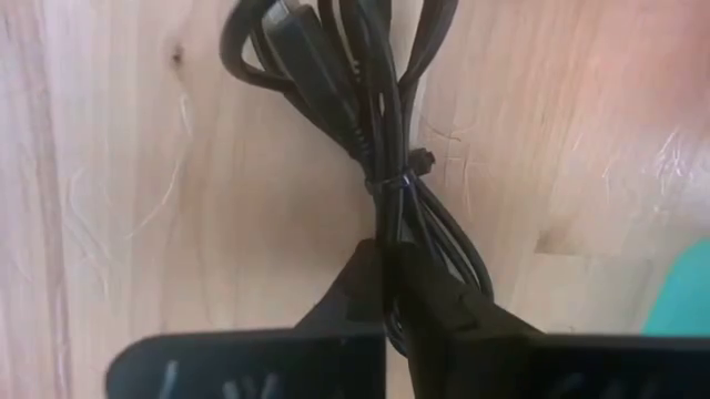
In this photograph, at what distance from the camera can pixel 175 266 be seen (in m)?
0.091

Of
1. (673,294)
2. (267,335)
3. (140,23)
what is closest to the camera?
(267,335)

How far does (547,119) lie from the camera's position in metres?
0.097

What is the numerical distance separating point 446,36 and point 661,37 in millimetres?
62

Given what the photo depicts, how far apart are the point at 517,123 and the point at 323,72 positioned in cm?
5.4

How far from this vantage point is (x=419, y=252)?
0.308ft

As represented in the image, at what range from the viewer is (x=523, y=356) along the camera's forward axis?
0.131ft

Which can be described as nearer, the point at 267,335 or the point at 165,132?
the point at 267,335

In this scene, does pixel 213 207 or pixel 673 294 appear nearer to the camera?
pixel 213 207

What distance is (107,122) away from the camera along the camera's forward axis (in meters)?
0.079

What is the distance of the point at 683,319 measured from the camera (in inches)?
4.31

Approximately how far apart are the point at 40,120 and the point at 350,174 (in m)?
0.069

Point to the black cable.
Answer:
(382, 122)

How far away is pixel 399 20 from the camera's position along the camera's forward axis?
0.083 meters

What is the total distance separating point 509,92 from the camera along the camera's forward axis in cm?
9.3

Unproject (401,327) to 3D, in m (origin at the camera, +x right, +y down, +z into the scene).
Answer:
(0.011, 0.030, 0.084)

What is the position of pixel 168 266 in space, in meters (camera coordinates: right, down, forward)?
(-0.047, 0.017, 0.091)

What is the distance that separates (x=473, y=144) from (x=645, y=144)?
0.055 m
